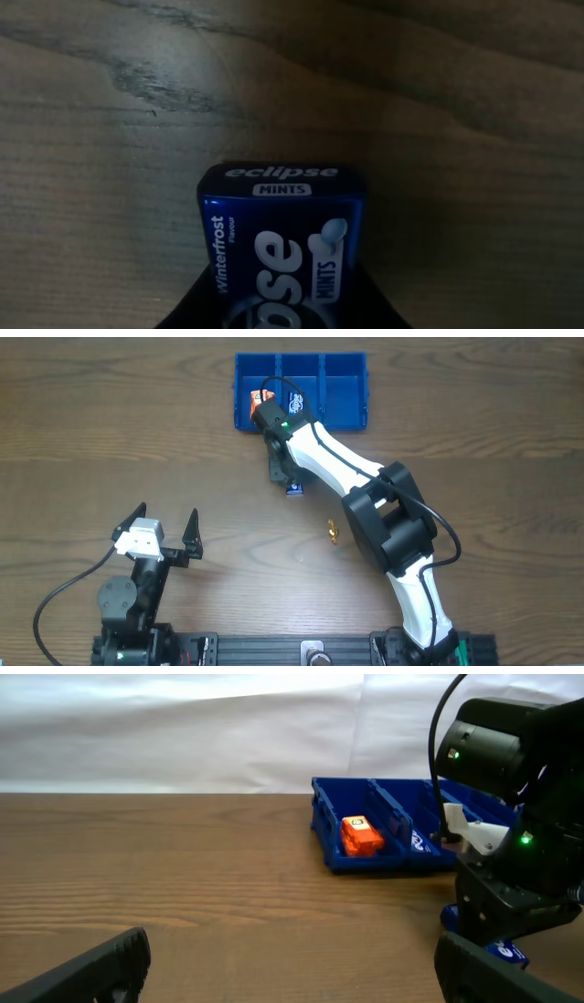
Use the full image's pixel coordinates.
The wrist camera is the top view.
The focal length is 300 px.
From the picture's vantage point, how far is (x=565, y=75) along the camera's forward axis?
7.7cm

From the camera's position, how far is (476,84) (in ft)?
0.253

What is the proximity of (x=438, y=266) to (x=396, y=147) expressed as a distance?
4.4cm

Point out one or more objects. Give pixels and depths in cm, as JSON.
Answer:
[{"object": "mint tin", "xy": [282, 246], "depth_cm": 6.5}]

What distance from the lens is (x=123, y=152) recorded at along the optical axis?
8.2cm

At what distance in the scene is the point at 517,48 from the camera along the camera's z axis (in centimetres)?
7.4

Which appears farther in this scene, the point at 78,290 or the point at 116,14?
the point at 78,290

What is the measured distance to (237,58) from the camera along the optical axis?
0.243ft

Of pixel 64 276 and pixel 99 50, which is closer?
pixel 99 50

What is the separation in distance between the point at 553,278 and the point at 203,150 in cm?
12.1

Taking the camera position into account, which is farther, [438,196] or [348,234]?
[438,196]

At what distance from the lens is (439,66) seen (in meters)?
0.076

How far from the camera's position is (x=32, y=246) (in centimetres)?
9.1

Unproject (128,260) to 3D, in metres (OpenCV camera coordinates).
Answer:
(-0.051, 0.029, 0.094)

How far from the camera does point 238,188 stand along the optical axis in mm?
66

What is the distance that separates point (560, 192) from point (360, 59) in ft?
0.239

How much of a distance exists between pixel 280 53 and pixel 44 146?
69mm

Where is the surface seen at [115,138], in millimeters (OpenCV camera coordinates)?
(-47, -8, 80)
